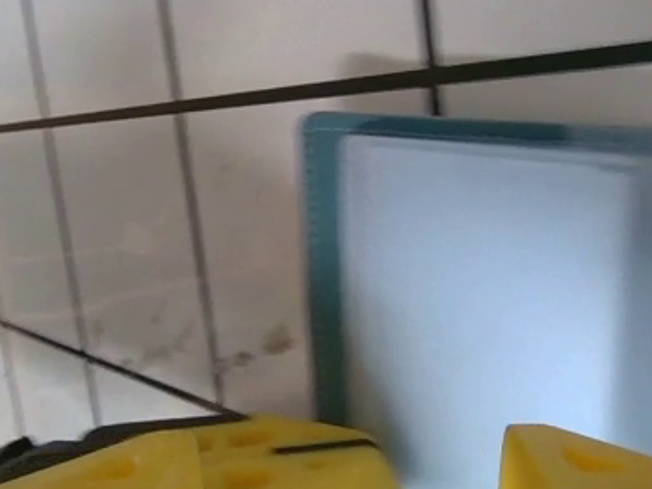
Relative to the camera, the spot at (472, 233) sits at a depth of 13.6 cm.
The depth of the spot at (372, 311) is 15.8 cm.
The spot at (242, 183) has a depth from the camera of 21.1 cm.
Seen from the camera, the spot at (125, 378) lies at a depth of 29.5 cm.
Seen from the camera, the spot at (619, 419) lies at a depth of 12.5 cm.
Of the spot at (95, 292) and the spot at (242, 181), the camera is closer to the spot at (242, 181).
